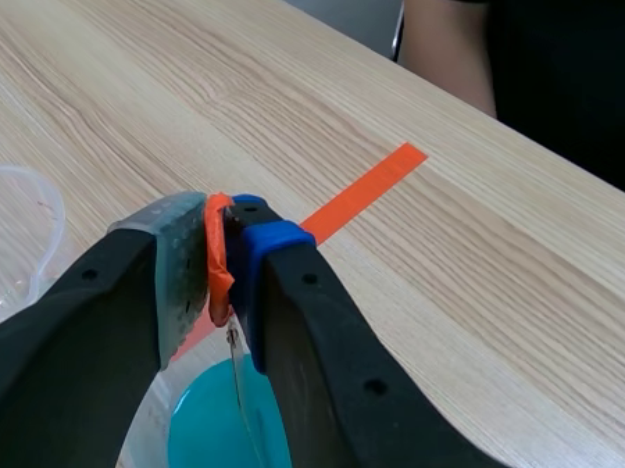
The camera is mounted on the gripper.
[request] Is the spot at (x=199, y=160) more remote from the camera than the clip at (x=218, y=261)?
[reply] yes
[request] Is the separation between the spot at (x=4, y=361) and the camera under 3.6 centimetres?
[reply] no
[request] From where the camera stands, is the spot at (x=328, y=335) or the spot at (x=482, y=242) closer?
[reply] the spot at (x=328, y=335)
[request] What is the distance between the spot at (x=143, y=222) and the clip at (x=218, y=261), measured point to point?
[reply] 1.9 centimetres
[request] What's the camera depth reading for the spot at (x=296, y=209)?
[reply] 35.7 centimetres
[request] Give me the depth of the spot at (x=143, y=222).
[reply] 10.4 centimetres
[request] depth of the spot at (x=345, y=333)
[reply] 7.6 centimetres
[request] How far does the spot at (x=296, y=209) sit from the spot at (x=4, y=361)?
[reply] 29.6 centimetres
